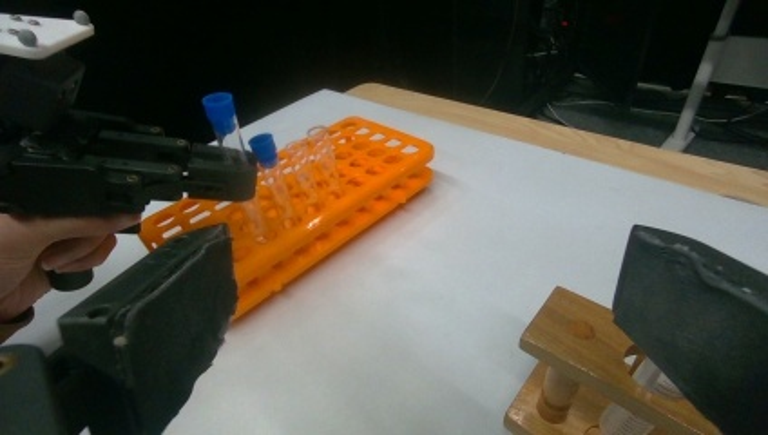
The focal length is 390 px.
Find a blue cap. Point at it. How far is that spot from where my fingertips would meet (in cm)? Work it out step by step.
Where the fingertips would meet: pixel (414, 247), depth ≈ 11.2 cm
Blue cap: pixel (216, 102), depth ≈ 22.3 cm
Ahead = object depth - fingertip depth = 22.3 - 11.2 = 11.1 cm
Right of the fingertips ≈ -10.4 cm
Down from the fingertips ≈ -7.4 cm
Total distance = √(ahead² + right² + down²) = √(11.1² + (-10.4)² + (-7.4)²) = 16.9 cm
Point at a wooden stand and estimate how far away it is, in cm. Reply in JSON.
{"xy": [587, 367], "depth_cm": 14.7}
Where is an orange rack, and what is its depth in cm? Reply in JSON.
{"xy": [383, 156], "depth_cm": 36.1}
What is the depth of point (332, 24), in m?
1.447
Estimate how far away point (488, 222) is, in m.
0.346
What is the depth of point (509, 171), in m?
0.400
